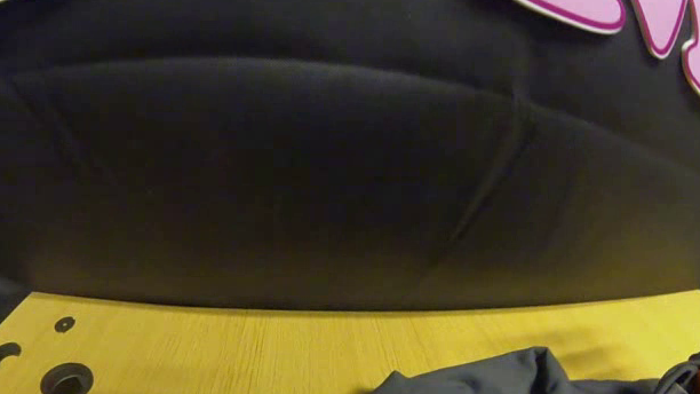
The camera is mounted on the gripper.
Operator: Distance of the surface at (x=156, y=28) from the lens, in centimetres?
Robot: 17.0 cm.
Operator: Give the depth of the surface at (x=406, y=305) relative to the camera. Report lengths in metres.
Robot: 0.340 m.
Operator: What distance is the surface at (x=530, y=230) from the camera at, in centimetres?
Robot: 29.2 cm.
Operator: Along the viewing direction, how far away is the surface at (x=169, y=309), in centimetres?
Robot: 31.6 cm.
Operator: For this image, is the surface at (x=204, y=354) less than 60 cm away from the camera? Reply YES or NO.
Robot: YES.
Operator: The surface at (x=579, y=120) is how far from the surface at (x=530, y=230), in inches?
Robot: 4.6 in.
